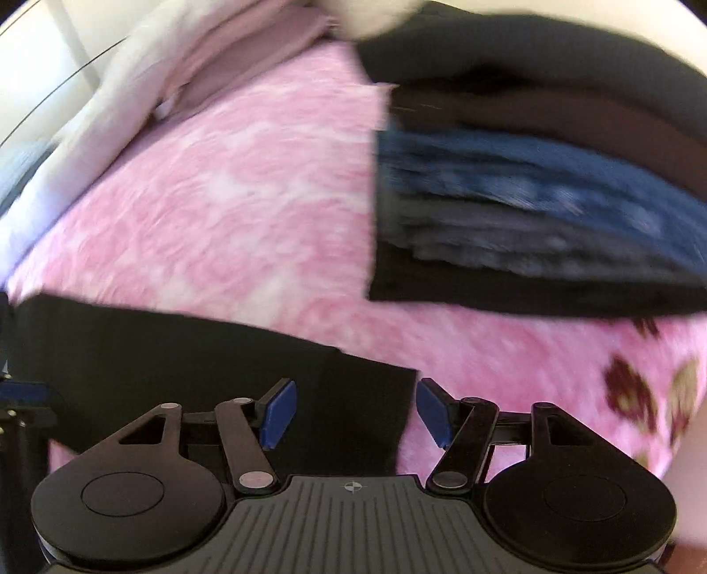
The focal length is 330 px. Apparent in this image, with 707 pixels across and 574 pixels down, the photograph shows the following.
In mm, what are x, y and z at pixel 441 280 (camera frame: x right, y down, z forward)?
(69, -21, 234)

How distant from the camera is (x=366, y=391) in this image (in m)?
0.21

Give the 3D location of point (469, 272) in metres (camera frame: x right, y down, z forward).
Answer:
(0.090, -0.027, 0.230)

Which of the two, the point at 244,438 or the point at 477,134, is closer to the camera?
the point at 244,438

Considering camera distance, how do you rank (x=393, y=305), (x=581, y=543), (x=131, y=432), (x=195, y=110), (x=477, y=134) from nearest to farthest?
(x=581, y=543) → (x=131, y=432) → (x=477, y=134) → (x=393, y=305) → (x=195, y=110)

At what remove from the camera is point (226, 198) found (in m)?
0.32

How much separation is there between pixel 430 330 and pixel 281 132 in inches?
11.48

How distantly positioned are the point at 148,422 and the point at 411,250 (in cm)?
20.8

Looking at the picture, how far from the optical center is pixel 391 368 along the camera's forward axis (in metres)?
0.22

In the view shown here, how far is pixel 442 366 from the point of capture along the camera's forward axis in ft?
0.69

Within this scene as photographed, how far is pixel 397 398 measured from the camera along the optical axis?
0.21 m

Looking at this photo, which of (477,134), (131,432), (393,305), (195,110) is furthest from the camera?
(195,110)

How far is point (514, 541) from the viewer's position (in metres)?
0.04

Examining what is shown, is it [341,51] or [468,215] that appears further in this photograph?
[341,51]

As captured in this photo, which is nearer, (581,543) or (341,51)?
(581,543)

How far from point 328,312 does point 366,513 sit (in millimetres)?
201

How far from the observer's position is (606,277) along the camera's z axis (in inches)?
7.51

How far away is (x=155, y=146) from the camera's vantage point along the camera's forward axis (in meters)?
0.39

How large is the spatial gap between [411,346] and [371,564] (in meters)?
0.19

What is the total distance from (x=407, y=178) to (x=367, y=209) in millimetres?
95

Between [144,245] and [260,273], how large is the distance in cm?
17.4

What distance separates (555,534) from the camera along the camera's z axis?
3.7 cm

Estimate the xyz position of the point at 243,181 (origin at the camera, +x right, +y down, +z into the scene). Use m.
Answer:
(-0.113, -0.139, 0.328)
